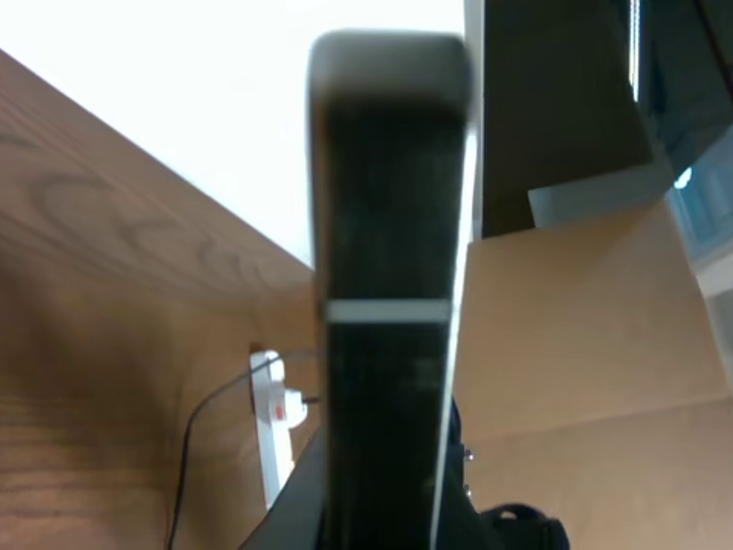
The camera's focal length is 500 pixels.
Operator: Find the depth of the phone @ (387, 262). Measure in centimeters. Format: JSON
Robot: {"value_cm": 4.7}
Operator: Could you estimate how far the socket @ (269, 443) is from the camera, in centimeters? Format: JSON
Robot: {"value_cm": 67.9}
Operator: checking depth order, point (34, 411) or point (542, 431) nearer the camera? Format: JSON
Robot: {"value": "point (34, 411)"}
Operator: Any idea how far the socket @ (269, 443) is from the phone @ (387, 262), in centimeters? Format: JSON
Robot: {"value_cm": 68.6}
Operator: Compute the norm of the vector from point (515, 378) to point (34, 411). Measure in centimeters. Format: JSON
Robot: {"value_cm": 85.8}
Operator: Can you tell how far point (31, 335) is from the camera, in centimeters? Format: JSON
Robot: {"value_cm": 36.1}
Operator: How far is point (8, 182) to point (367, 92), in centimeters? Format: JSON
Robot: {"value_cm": 42.3}
